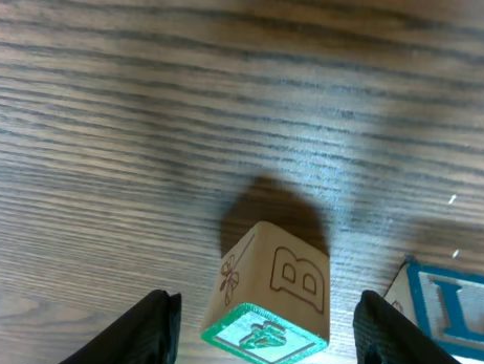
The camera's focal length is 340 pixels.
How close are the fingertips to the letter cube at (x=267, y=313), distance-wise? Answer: 0.008m
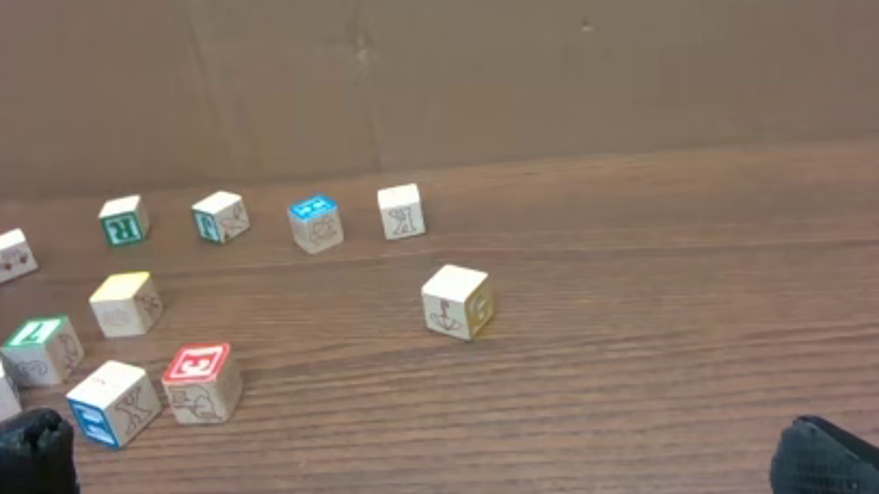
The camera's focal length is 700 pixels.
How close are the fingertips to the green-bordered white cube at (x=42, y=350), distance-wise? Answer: 0.406m
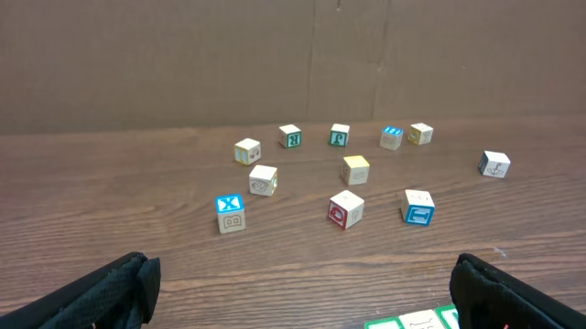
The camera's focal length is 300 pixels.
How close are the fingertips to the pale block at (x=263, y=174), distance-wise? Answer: 0.304m
